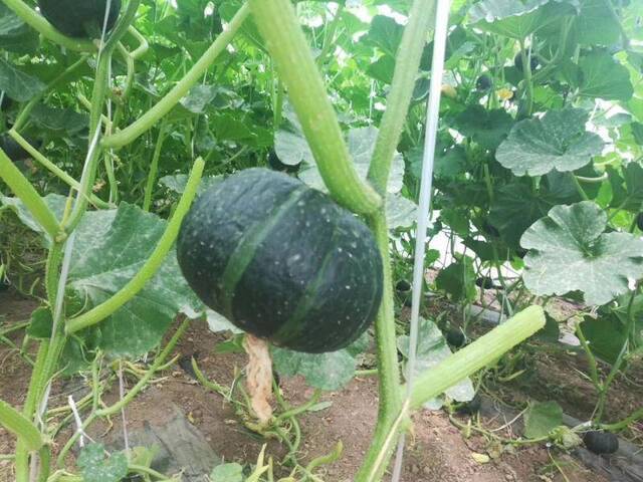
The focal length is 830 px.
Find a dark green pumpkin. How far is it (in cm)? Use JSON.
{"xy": [281, 260], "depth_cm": 65.5}
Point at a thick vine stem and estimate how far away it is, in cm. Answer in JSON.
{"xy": [148, 264], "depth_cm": 74.8}
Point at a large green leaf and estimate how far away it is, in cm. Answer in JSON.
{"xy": [118, 267], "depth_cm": 90.2}
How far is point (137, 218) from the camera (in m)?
0.899
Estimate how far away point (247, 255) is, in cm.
65.7
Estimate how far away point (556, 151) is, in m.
1.298
